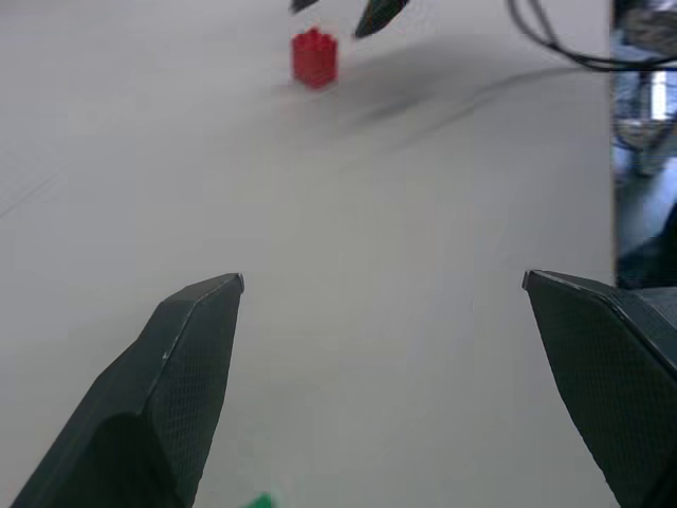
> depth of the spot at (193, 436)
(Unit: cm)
7.0
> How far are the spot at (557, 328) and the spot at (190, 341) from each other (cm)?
7.3
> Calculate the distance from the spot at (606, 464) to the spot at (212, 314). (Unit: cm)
7.6
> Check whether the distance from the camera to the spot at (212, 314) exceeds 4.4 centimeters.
yes
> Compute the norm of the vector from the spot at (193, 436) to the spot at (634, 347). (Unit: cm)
7.4
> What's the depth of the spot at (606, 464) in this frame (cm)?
7.1
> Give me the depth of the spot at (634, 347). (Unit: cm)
6.6
